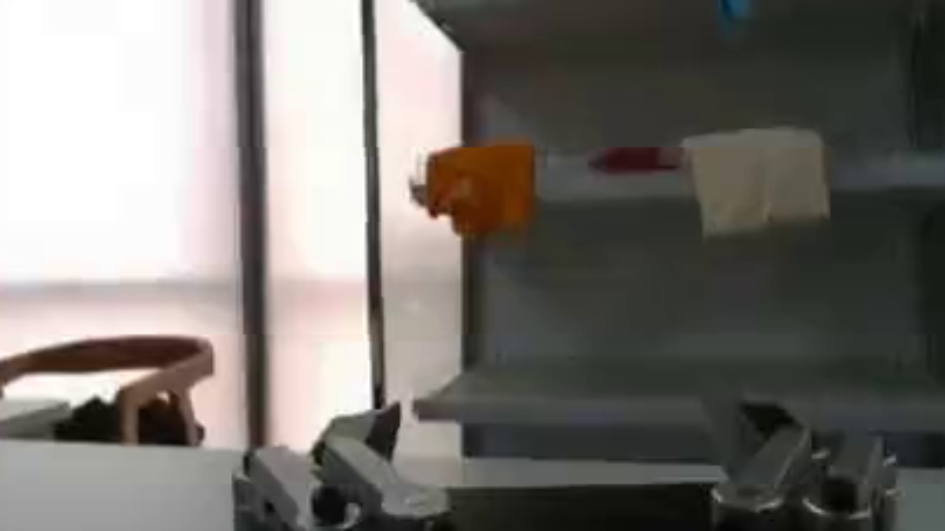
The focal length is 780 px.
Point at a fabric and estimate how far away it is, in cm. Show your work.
Position in the image: (756, 167)
Edges: (696, 187), (824, 169)
Size in pixels = √((824 − 696)² + (187 − 169)²) = 129 px
Physical size ≈ 19.0 cm
Distance = focal length × physical size / size in pixels = 780 × 19.0 / 129 = 114.9 cm
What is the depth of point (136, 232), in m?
2.176
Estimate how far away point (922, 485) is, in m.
0.609
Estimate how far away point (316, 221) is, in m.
2.023
